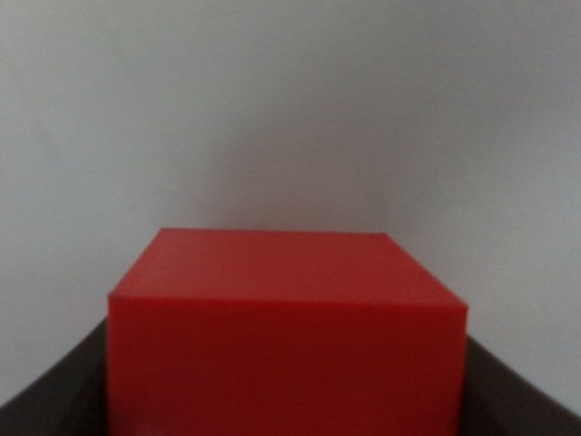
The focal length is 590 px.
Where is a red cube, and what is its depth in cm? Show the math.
Location: (286, 338)
Opposite edges: (107, 332), (465, 332)
Span in pixels = 465 - 107 = 358 px
Physical span ~ 5.5 cm
Depth = focal length * physical span / span in pixels = 590 * 5.5 / 358 = 9.1 cm
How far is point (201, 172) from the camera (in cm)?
14.8
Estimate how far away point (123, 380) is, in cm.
9.1
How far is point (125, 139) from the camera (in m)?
0.146
